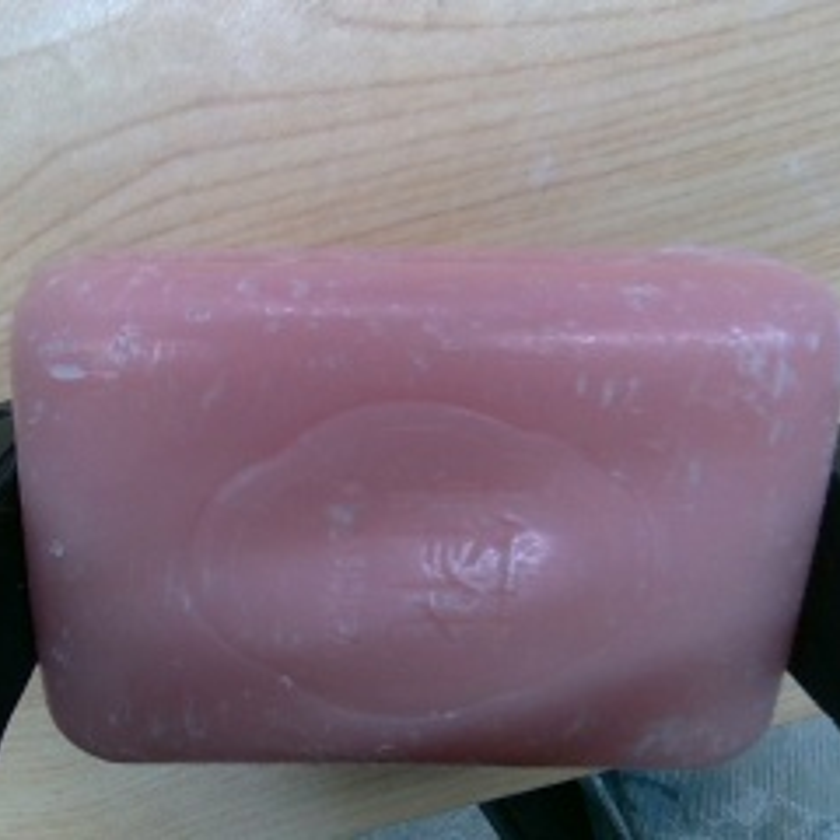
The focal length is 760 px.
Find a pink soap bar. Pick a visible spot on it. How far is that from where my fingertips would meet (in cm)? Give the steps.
Where the fingertips would meet: at (379, 434), depth ≈ 11.2 cm
Pink soap bar: at (421, 481), depth ≈ 6.5 cm
Forward = object depth - fingertip depth = 6.5 - 11.2 = -4.7 cm
Right of the fingertips ≈ 0.0 cm
Down from the fingertips ≈ 0.3 cm
Straight-line distance = √(forward² + right² + down²) = √((-4.7)² + 0.0² + 0.3²) = 4.7 cm
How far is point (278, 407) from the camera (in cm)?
6.3
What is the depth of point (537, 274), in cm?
6.3
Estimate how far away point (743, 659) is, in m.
0.073
